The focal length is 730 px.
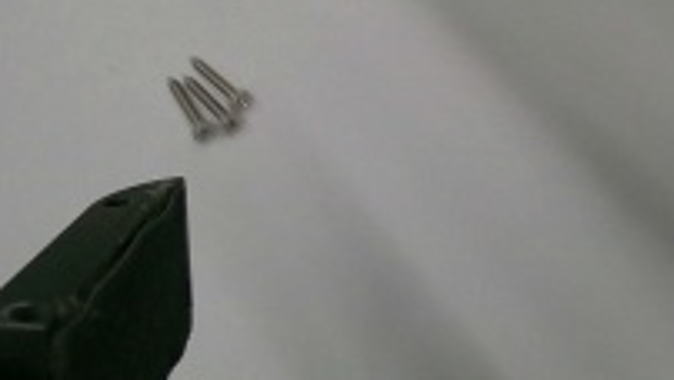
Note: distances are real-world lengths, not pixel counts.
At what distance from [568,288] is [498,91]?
59 mm

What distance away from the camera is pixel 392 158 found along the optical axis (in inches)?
7.79

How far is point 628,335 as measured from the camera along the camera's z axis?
16.9cm

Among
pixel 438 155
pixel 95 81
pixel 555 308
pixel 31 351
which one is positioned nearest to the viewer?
pixel 31 351

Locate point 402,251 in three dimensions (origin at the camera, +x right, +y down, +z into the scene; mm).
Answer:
(17, 16, 186)

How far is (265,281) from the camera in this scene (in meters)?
0.189

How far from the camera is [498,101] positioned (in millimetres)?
200

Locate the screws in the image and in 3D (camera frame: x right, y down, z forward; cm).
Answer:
(211, 105), at (-3.6, -2.5, 21.3)

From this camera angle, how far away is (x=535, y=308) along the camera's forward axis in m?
0.175

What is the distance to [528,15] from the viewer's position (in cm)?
21.0

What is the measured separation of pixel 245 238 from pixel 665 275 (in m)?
0.107

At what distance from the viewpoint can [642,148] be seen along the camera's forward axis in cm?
18.8

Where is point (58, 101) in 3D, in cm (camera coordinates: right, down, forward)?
(-8.4, -2.7, 22.3)

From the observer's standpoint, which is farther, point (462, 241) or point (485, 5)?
point (485, 5)

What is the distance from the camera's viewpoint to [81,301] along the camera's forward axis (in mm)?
71

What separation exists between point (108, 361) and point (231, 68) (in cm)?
15.3

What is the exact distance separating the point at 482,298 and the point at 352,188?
4.5 cm

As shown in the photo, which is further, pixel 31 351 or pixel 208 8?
pixel 208 8
